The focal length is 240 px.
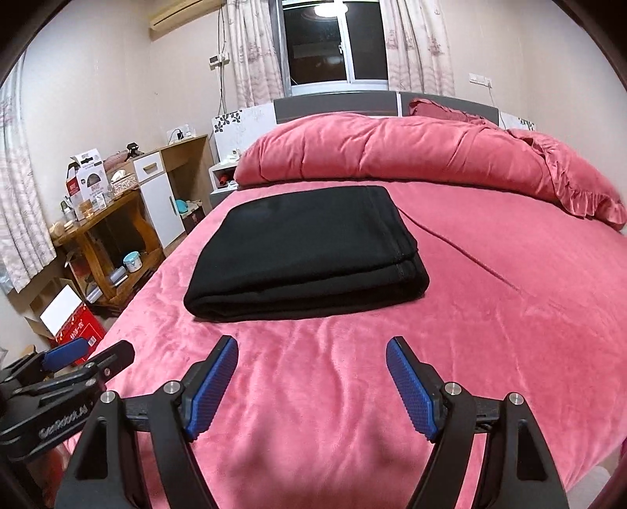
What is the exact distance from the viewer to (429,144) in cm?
56.1

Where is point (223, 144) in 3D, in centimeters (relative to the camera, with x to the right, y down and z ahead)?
(-72.3, -105.8, 169.0)

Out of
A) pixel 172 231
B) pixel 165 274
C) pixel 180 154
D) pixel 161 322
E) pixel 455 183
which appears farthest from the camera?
pixel 180 154

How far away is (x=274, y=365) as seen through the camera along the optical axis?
9.14 inches

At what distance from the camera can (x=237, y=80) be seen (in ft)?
4.636

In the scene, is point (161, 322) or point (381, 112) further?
point (381, 112)

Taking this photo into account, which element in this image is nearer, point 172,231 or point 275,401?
point 275,401

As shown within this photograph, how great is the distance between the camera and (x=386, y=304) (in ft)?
0.888

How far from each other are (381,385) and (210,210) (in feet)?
7.305

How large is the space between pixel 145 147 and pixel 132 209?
3.391ft

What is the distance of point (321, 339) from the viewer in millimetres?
254

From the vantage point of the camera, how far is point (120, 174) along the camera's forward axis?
93.7 centimetres

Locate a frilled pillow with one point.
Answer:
(580,192)

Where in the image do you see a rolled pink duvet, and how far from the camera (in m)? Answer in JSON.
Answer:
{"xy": [392, 153], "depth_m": 0.591}

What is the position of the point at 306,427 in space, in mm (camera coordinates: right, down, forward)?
(-4, 134, 178)

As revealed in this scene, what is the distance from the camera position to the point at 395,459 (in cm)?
14.2

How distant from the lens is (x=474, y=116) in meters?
1.257

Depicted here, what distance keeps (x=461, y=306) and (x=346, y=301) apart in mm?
142

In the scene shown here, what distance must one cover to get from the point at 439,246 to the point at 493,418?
0.332 m
